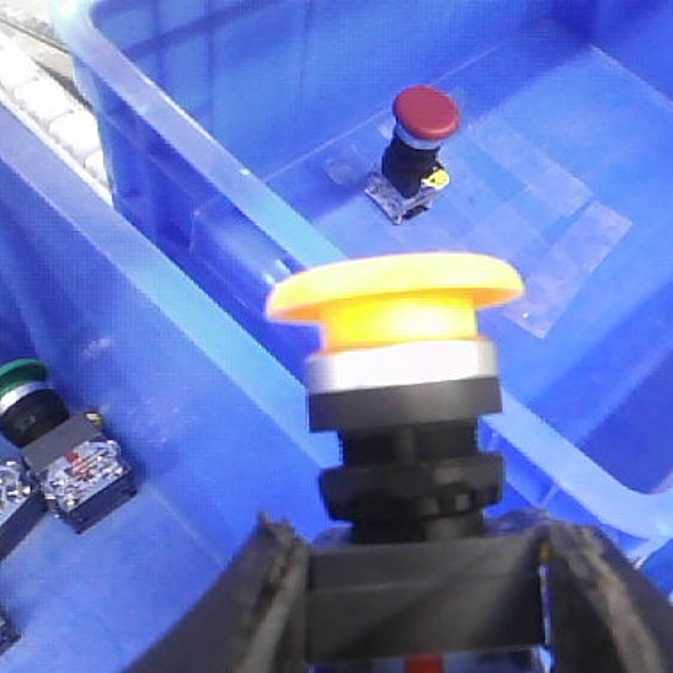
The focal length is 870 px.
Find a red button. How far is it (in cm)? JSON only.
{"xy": [427, 114], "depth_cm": 48.8}
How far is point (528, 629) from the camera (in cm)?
10.5
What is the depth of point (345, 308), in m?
0.105
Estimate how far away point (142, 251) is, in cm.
29.6
